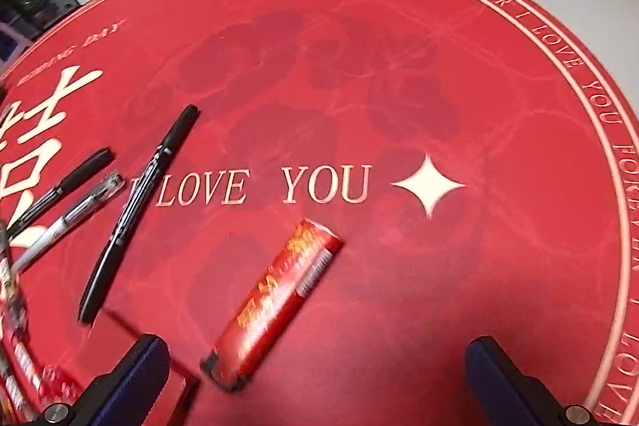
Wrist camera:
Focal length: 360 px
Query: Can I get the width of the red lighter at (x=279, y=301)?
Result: About 20 mm, judging by the image.
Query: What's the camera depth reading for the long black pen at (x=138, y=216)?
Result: Looks like 185 mm.
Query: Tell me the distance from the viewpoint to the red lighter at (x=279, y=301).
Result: Maybe 137 mm.
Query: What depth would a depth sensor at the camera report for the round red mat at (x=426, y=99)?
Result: Depth: 161 mm.
